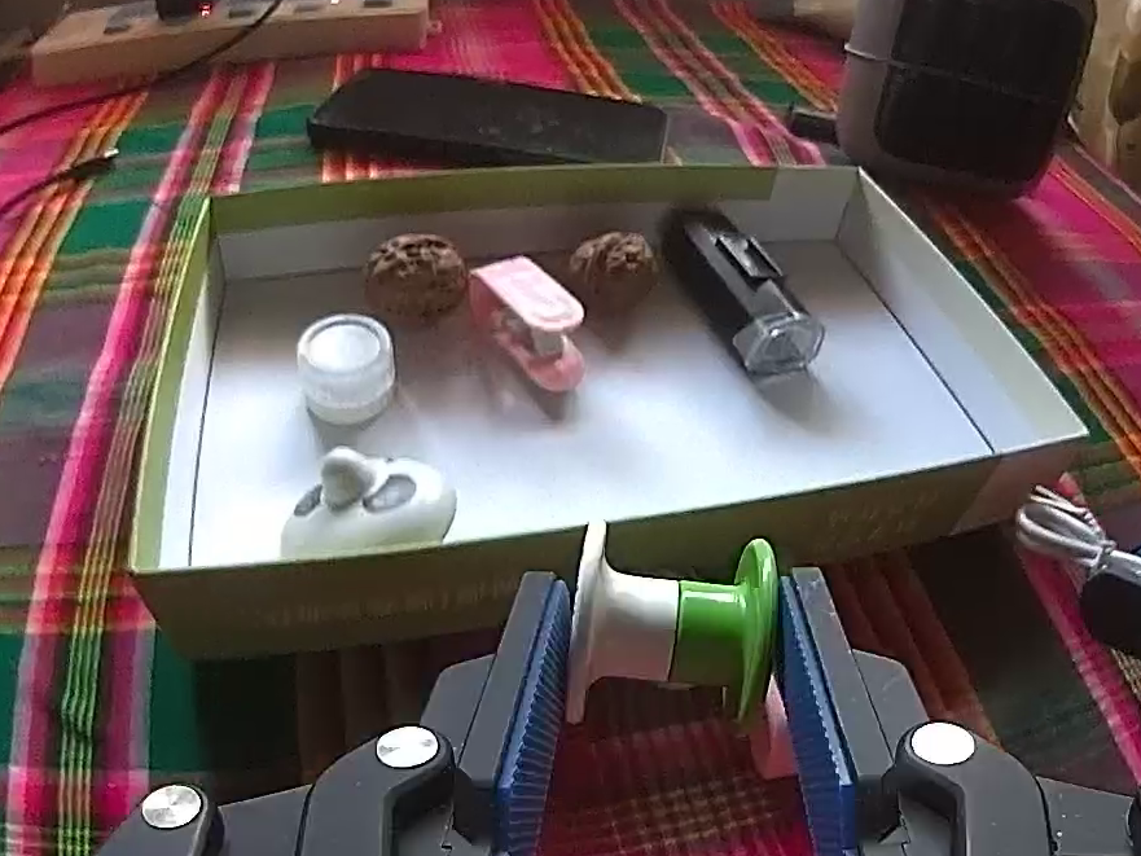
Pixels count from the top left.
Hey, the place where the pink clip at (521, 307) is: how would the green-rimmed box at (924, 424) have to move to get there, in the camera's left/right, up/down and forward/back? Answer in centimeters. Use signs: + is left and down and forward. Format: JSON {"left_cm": 12.3, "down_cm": -3.4, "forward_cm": -2.9}
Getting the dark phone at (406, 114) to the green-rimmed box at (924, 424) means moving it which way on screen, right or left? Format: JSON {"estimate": "right"}
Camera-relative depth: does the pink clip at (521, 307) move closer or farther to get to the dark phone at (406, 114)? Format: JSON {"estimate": "farther"}
